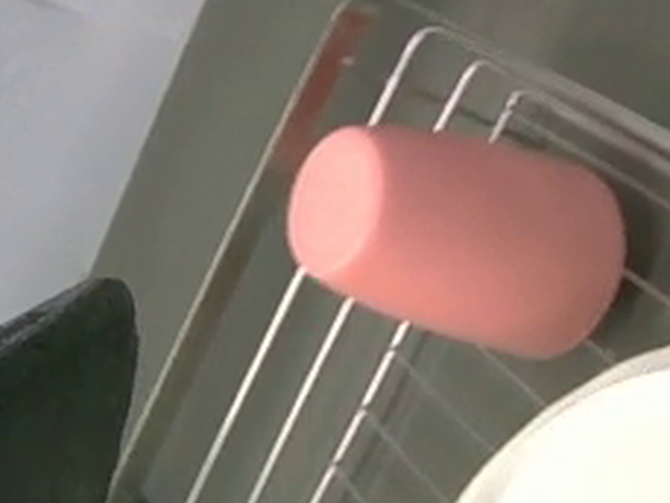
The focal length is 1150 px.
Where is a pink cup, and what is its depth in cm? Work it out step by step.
Location: (484, 241)
Edge pixels: (294, 187), (617, 280)
Span in the image = sqrt((617 - 294)^2 + (280 - 187)^2) = 336 px
True span ≈ 12.2 cm
Distance = focal length * true span / span in the image = 1150 * 12.2 / 336 = 41.8 cm
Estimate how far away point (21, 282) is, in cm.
86.3
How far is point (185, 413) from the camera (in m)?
0.655
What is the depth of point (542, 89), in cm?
51.8
